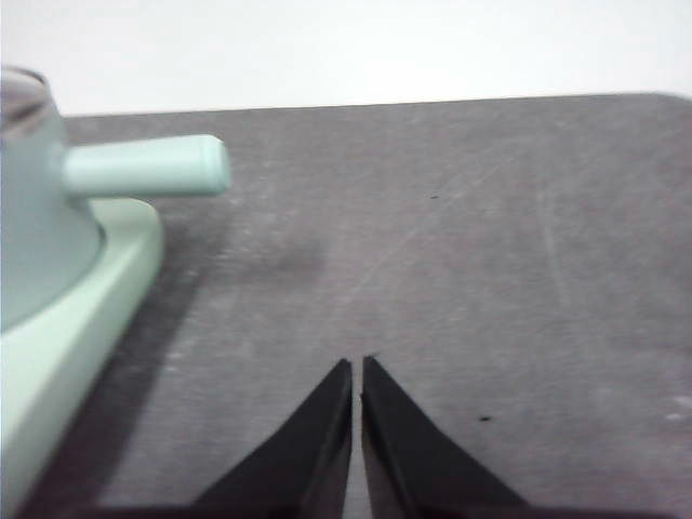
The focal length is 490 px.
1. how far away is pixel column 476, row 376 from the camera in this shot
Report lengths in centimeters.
about 27.4 centimeters
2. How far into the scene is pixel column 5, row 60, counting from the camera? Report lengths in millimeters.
about 663 millimeters
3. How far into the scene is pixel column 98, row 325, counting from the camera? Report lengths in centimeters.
about 25.3 centimeters
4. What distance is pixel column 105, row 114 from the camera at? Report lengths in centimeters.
about 70.0 centimeters
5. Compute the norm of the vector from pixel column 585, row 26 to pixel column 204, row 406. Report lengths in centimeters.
about 66.2 centimeters
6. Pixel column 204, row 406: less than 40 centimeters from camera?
yes
